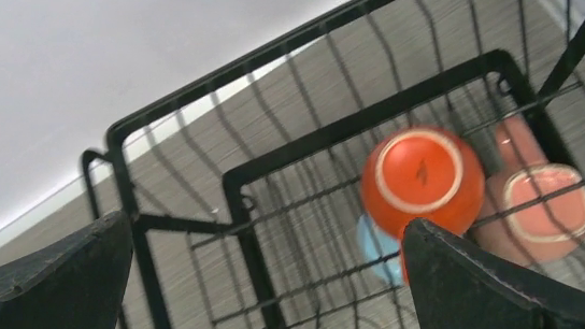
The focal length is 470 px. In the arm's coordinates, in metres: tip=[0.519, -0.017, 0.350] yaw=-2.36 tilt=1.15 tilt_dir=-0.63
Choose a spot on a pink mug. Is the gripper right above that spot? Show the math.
Pink mug: at (536, 234)
Spot straight below the gripper: (382, 270)
Gap right in the picture: about 0.114 m
Gap up in the picture: about 0.015 m
Picture right, in the arm's axes = (cos(yaw), sin(yaw)) = (cos(-2.36), sin(-2.36)) = (-0.710, -0.704)
Picture up, in the arm's axes = (-sin(yaw), cos(yaw)) = (0.704, -0.710)
Move = gap right * picture right + gap up * picture up = 0.114 * (-0.710, -0.704) + 0.015 * (0.704, -0.710) = (-0.070, -0.091) m
Target = tip + move = (0.519, -0.017) + (-0.070, -0.091) = (0.449, -0.108) m
Length of the move = sqrt((-0.070)^2 + (-0.091)^2) = 0.115 m
Lined up (within 0.02 m)? 0.115 >= 0.02, so no
